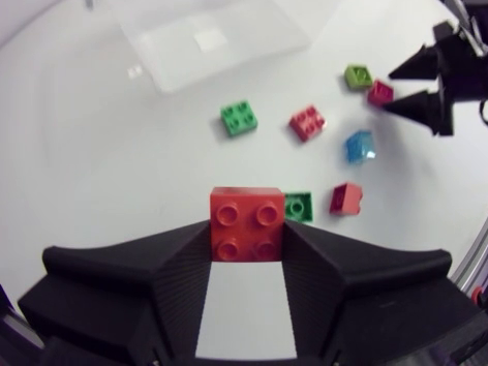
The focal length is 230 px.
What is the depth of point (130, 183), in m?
0.236
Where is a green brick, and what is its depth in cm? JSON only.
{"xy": [239, 118], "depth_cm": 24.6}
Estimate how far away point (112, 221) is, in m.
0.223
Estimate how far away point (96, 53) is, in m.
0.281
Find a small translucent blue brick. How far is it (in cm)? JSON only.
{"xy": [361, 149], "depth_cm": 23.9}
